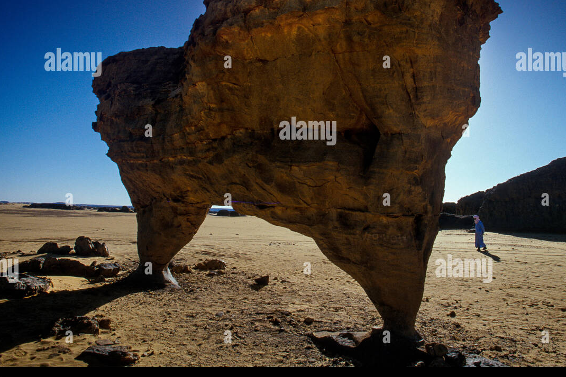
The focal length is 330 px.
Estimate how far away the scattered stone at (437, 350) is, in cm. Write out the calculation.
Edge pixels: (425, 348), (448, 350)
True size ≈ 34.1 cm
Apparent size = √((448 - 425)² + (350 - 348)²) = 23 px
Depth = focal length × true size / apparent size = 330 × 34.1 / 23 = 489.3 cm
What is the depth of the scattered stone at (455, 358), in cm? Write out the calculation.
Edge pixels: (444, 357), (466, 357)
True size ≈ 30.1 cm
Apparent size = 466 - 444 = 22 px
Depth = focal length × true size / apparent size = 330 × 30.1 / 22 = 451.5 cm
